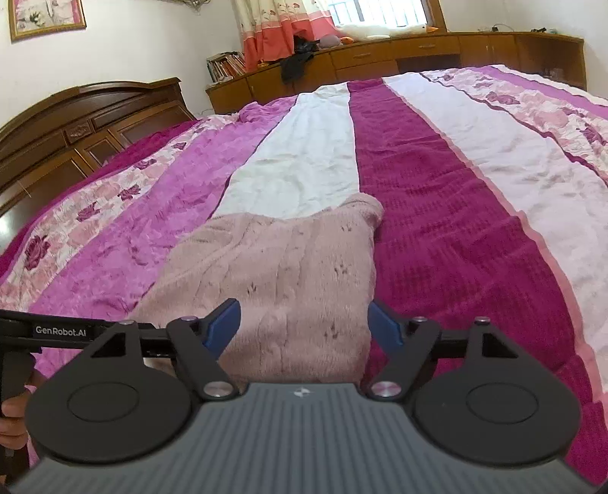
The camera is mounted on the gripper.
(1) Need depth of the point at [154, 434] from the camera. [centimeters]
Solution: approx. 3.8 cm
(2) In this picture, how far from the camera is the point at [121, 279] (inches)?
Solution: approx. 15.5 in
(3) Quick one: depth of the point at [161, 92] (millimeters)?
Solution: approx. 1643 mm
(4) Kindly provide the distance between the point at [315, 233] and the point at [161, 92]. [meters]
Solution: approx. 2.008 m
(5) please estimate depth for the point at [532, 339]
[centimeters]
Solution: approx. 14.8 cm
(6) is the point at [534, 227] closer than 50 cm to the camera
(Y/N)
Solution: Y
